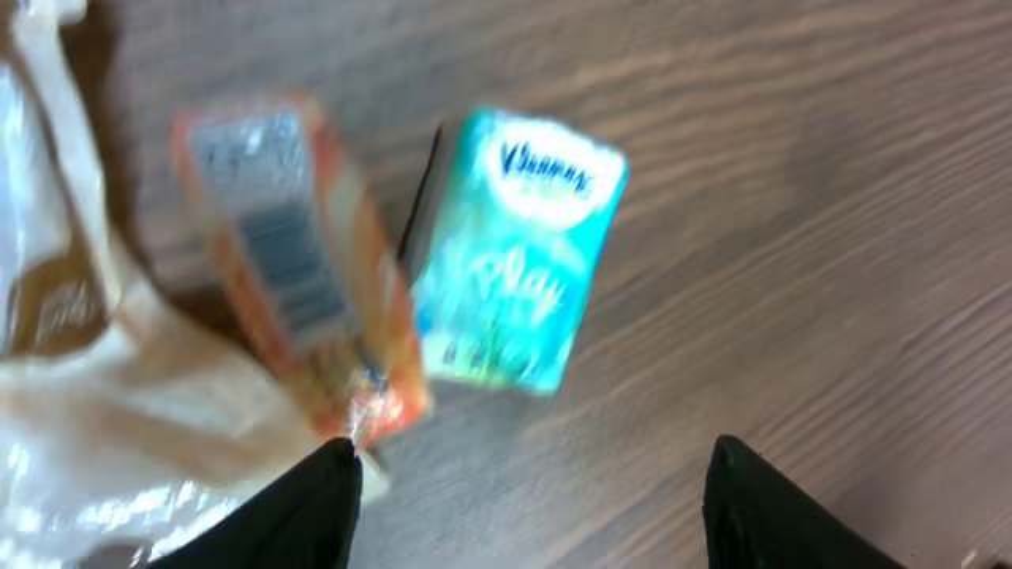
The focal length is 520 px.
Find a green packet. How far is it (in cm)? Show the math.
Location: (525, 182)
Edges: (466, 381), (543, 119)
Span in pixels = sqrt((543 - 466)**2 + (381 - 119)**2) = 273 px
Actual span ~ 7.2 cm
Depth = focal length * actual span / span in pixels = 520 * 7.2 / 273 = 13.7 cm
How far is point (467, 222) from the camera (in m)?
0.131
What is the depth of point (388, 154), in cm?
14.8
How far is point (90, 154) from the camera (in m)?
0.106
